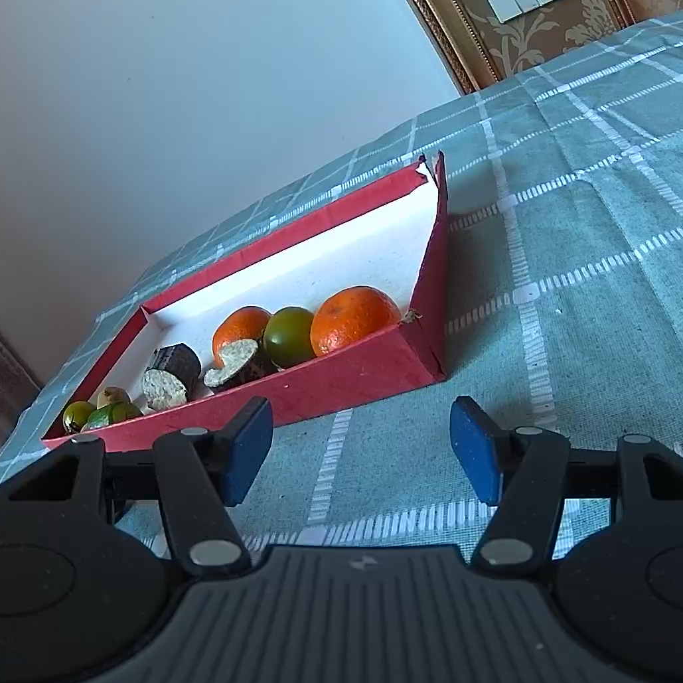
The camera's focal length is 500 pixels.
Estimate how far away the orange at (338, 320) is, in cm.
23.8
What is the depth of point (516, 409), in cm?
16.9
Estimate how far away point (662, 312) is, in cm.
16.4
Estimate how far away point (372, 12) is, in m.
0.819
